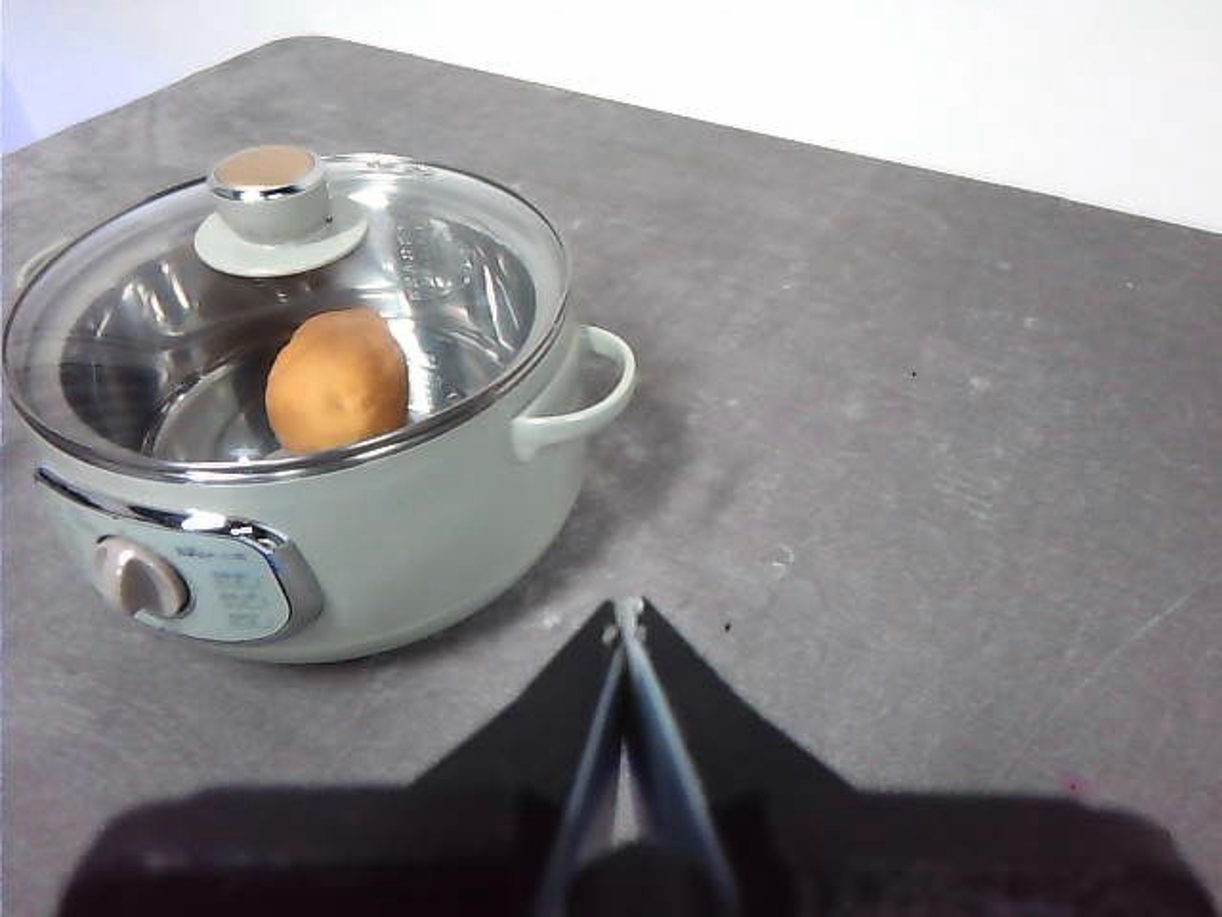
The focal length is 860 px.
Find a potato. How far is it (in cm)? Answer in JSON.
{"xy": [338, 379], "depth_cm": 38.9}
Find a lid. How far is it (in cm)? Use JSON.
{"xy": [289, 308], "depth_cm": 43.6}
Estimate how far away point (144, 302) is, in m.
0.408
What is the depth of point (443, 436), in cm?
32.4
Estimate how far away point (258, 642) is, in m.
0.348
